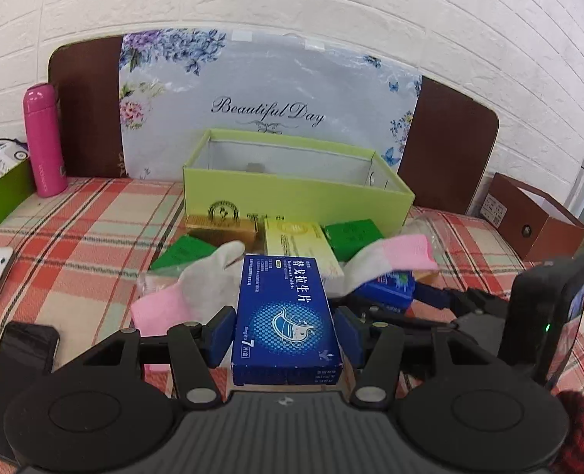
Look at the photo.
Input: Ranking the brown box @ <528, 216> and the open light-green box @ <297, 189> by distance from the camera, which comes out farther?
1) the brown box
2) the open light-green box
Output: 1
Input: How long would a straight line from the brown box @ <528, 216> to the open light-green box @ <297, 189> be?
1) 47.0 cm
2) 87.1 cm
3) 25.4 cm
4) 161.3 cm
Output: 1
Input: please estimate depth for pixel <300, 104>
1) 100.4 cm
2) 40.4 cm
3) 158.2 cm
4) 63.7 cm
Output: 2
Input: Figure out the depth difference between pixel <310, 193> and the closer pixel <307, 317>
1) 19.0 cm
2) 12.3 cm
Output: 1
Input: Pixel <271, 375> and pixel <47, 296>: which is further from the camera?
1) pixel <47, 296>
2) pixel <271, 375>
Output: 1
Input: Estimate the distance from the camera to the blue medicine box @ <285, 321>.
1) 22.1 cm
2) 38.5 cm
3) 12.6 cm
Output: 3
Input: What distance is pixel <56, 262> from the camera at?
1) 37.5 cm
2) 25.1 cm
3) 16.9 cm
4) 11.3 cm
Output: 2
